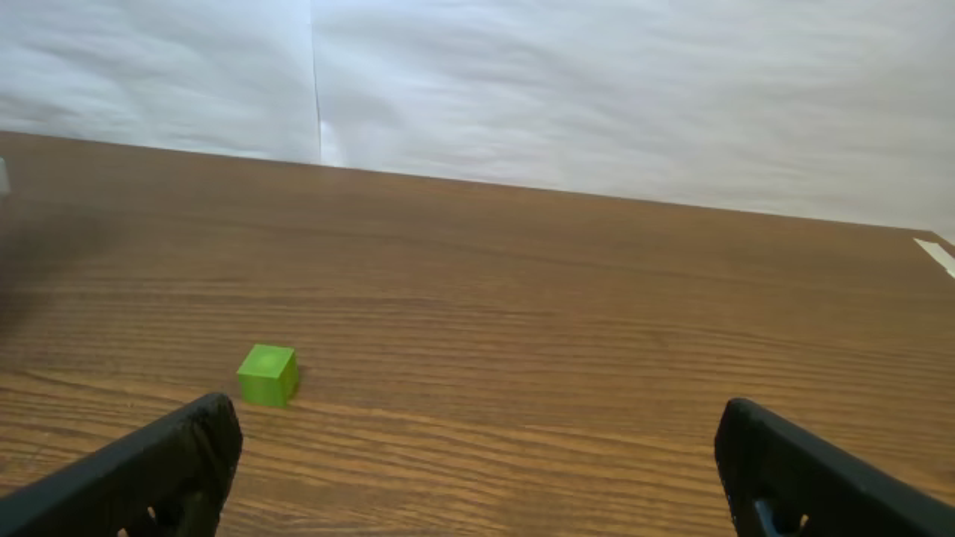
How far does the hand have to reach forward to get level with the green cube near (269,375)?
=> 134 millimeters
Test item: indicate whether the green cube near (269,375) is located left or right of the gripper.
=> left
